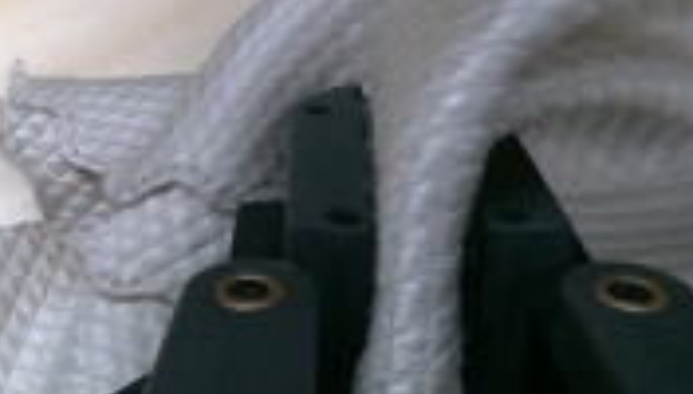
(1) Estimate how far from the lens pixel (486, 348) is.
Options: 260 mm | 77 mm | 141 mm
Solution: 77 mm
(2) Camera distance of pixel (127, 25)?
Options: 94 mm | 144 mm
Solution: 144 mm
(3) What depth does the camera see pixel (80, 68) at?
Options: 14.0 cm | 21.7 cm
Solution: 14.0 cm
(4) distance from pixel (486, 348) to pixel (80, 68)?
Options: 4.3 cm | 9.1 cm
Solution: 9.1 cm
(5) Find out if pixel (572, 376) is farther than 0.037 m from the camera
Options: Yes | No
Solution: Yes
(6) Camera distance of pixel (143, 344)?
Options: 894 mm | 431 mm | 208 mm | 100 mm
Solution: 100 mm
